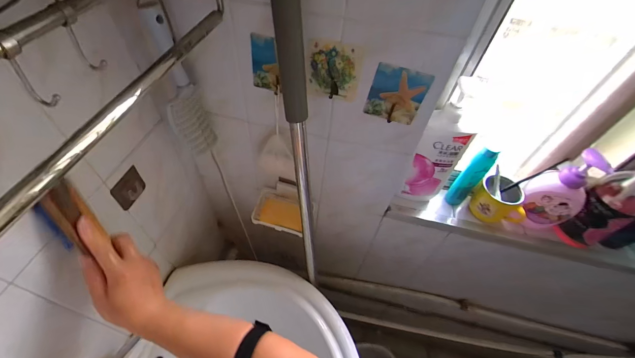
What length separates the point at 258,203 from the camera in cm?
63.9

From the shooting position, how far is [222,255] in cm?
89.6

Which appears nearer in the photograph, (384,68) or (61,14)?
(61,14)

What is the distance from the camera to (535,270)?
2.392 feet

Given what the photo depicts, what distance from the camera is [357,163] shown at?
0.541 metres

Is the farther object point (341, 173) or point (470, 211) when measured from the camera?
point (470, 211)

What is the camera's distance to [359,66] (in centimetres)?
39.5

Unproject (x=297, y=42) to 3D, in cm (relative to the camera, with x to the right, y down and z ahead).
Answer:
(-2.4, -16.5, 34.4)

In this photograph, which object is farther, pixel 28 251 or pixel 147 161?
pixel 147 161

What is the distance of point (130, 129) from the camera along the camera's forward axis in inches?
17.34

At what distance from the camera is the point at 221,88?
0.480 meters

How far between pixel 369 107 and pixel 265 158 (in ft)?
0.745

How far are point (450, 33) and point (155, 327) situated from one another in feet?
1.677

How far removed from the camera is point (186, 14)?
1.292ft

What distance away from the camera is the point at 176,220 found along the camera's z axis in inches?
25.15

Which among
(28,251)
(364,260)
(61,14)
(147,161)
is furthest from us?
(364,260)

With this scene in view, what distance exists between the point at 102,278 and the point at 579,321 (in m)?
1.239

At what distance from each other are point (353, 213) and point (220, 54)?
43.3 cm

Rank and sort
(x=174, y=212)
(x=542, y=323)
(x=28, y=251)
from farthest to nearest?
1. (x=542, y=323)
2. (x=174, y=212)
3. (x=28, y=251)

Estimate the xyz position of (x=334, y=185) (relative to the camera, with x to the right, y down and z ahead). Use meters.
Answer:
(0.037, 0.014, 0.602)

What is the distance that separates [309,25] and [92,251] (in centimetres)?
39.4

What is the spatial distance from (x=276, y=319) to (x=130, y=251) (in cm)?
36.2

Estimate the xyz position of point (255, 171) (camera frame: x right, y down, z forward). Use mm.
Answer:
(-138, -16, 632)
